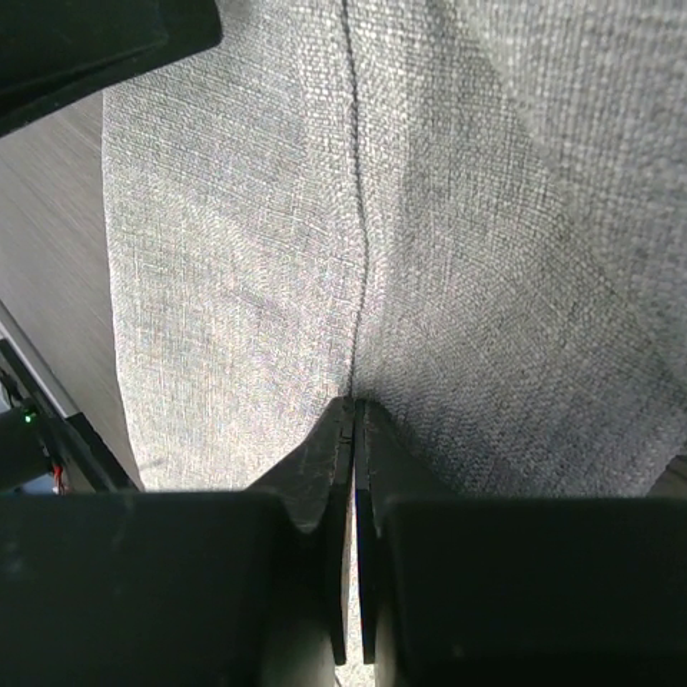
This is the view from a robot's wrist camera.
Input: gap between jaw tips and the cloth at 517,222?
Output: roughly 6.9 centimeters
